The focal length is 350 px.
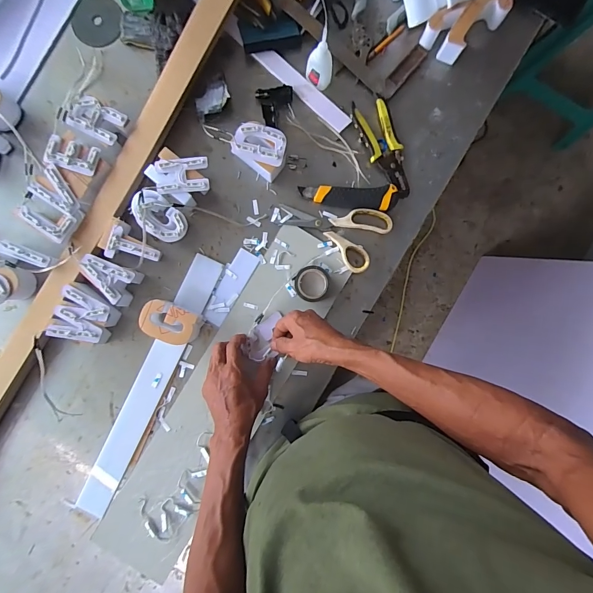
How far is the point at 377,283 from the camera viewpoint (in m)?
0.60

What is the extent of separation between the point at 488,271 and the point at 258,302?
967 millimetres

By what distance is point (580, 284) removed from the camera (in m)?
1.00

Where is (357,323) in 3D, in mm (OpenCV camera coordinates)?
(101, 45, 595)

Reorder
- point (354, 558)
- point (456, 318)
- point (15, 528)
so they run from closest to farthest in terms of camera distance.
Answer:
point (354, 558) < point (15, 528) < point (456, 318)

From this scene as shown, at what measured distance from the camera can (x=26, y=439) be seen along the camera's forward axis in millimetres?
561

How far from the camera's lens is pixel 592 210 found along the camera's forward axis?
1.37m

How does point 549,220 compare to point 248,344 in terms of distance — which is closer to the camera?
point 248,344

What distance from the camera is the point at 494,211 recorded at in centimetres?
136.9

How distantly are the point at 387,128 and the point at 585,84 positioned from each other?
4.604 feet

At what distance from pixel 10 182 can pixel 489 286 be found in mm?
1304

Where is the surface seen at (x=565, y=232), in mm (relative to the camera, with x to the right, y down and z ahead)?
(1010, -241, 1375)

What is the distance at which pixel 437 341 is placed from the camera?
1.32 metres

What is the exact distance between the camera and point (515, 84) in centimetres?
125.8

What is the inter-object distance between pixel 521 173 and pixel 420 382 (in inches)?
52.15

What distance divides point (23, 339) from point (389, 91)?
721 mm

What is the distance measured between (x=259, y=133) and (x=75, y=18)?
0.39 meters

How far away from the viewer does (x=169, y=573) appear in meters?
0.56

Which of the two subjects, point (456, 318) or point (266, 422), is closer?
point (266, 422)

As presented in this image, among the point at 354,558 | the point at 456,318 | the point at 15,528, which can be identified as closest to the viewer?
the point at 354,558

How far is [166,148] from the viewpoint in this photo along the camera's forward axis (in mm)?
562

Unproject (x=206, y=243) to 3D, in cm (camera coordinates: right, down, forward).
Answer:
(-15.2, -8.8, 59.1)
